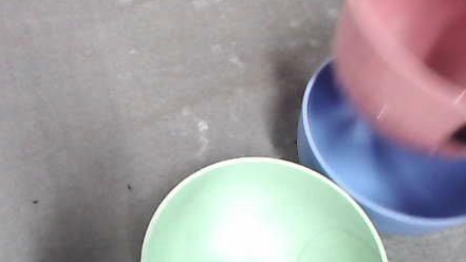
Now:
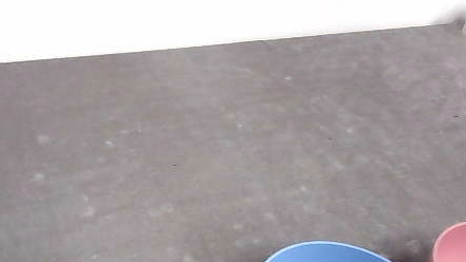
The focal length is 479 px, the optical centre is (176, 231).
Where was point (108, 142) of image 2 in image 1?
out of view
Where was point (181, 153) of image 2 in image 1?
out of view
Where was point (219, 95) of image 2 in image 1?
out of view
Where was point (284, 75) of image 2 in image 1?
out of view
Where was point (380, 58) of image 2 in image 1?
out of view
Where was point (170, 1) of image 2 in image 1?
out of view
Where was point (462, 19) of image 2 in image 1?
out of view
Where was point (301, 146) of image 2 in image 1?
out of view
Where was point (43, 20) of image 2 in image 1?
out of view
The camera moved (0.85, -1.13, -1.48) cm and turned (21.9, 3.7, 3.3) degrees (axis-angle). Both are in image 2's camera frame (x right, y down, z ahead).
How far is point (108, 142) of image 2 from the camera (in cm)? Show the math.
Same point in image 1: out of view, so can't triangulate
Estimated depth ≈ 62.9 cm
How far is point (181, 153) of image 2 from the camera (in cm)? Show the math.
Same point in image 1: out of view, so can't triangulate
Estimated depth ≈ 62.3 cm
